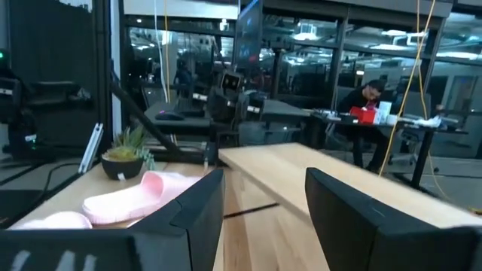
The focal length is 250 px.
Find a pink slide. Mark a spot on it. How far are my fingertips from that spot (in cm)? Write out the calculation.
Where the fingertips would meet: at (269, 178), depth ≈ 10.9 cm
Pink slide: at (131, 203), depth ≈ 47.3 cm
Ahead = object depth - fingertip depth = 47.3 - 10.9 = 36.4 cm
Right of the fingertips ≈ -23.3 cm
Down from the fingertips ≈ 11.1 cm
Total distance = √(ahead² + right² + down²) = √(36.4² + (-23.3)² + 11.1²) = 44.6 cm
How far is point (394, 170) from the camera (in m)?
3.573
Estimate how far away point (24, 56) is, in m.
2.259
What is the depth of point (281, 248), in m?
0.427
